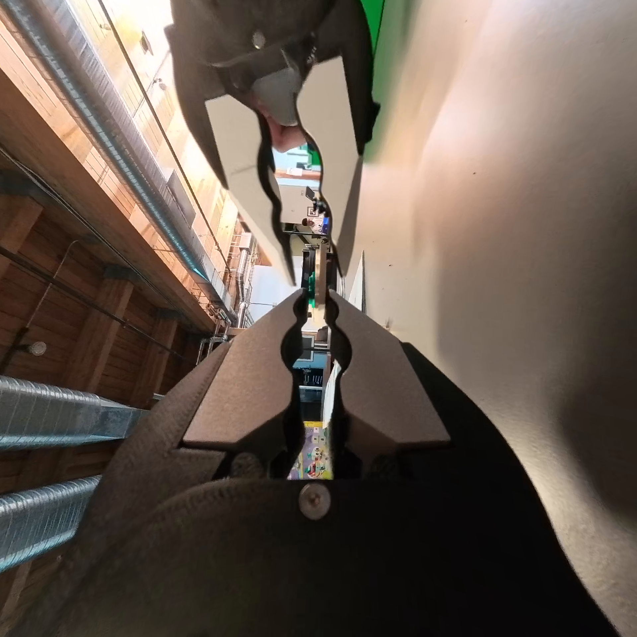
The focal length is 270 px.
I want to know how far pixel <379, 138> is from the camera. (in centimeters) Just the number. 33.5
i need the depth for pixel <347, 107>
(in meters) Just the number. 0.127
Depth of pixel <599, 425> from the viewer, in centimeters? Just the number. 6.2
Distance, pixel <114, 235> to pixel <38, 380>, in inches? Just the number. 62.2
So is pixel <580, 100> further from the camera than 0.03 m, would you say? yes
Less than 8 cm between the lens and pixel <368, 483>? yes
